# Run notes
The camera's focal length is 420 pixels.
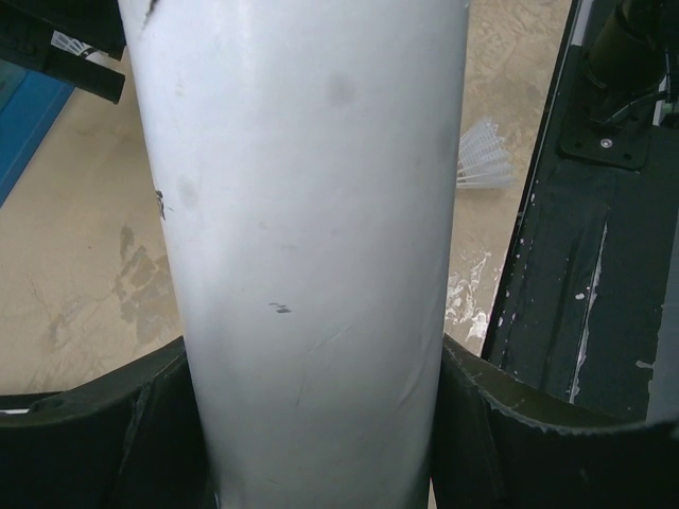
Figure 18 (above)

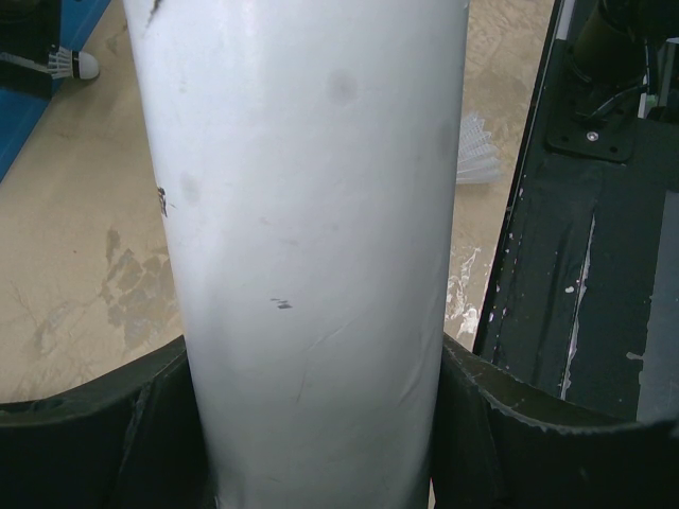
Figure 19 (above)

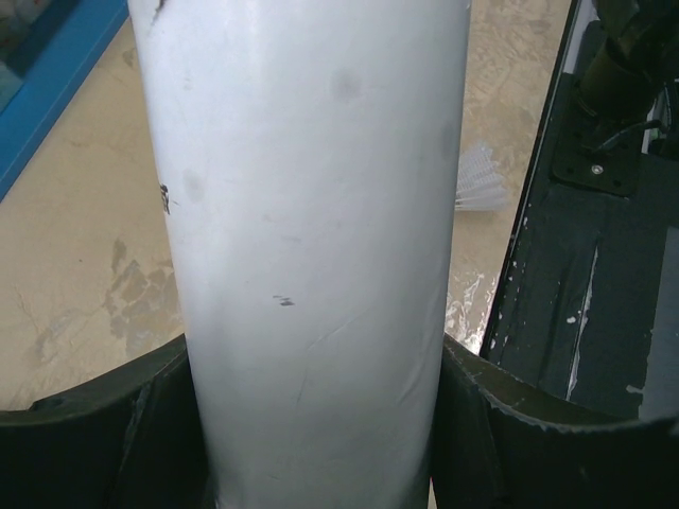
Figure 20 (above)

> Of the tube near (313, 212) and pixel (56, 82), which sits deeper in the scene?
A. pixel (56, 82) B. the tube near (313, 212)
A. pixel (56, 82)
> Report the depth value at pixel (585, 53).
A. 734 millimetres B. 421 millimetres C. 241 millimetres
B. 421 millimetres
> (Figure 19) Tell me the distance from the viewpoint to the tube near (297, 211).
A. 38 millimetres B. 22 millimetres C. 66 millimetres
C. 66 millimetres
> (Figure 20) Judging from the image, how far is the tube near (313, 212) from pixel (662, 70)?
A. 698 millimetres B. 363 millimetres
B. 363 millimetres
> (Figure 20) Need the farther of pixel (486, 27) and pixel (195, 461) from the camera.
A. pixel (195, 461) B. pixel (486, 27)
B. pixel (486, 27)
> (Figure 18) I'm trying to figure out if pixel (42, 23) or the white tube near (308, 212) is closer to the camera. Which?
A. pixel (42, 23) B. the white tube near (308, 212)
B. the white tube near (308, 212)
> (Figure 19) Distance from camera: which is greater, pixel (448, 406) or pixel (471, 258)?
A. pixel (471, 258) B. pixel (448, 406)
A. pixel (471, 258)
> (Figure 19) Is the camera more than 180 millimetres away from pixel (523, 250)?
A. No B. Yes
B. Yes
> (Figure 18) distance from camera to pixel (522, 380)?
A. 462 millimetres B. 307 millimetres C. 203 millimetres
B. 307 millimetres
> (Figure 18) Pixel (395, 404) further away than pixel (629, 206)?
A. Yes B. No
B. No
